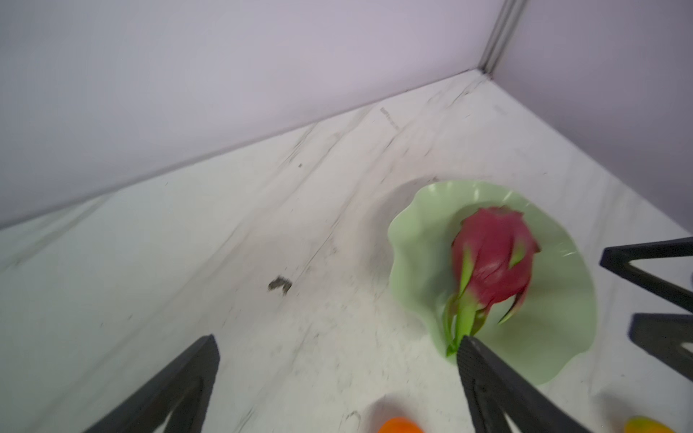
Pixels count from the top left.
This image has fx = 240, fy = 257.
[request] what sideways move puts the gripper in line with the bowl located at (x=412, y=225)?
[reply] Probably 0.10 m to the right.
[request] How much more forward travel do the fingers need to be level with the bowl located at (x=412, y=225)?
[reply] About 0.23 m, forward only.
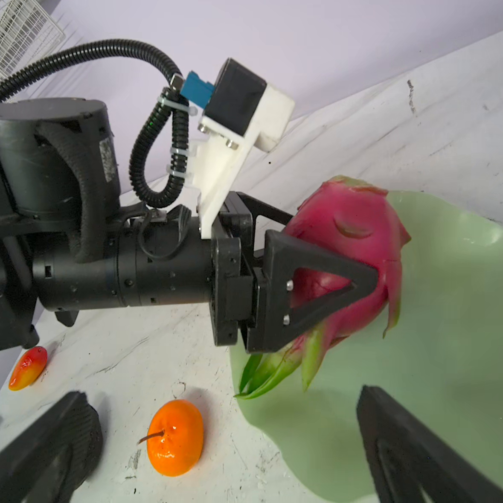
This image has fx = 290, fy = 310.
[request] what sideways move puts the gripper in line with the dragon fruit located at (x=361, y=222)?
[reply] Probably 0.09 m to the right.
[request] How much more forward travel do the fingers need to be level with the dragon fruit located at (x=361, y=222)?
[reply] About 0.10 m, forward only.
